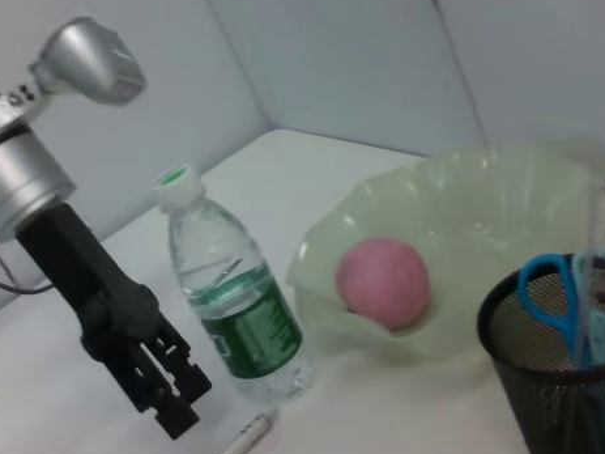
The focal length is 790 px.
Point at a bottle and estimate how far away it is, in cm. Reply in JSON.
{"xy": [224, 274], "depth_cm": 51.2}
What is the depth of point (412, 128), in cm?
76.0
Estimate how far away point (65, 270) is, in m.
0.47
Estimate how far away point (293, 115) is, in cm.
95.3
